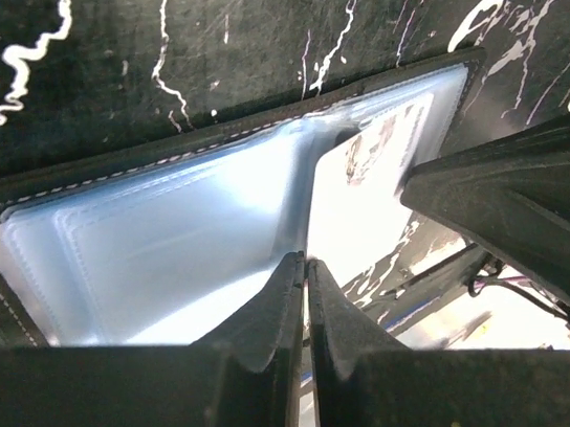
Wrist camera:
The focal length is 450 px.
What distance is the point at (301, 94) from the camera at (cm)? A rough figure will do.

~12 centimetres.

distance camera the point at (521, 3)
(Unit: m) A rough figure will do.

~0.14 metres.

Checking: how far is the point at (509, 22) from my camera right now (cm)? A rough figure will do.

~15 centimetres.

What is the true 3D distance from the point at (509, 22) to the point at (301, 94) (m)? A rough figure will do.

~0.09 metres.

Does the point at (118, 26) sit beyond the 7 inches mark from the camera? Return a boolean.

False

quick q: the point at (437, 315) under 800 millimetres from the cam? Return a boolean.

True

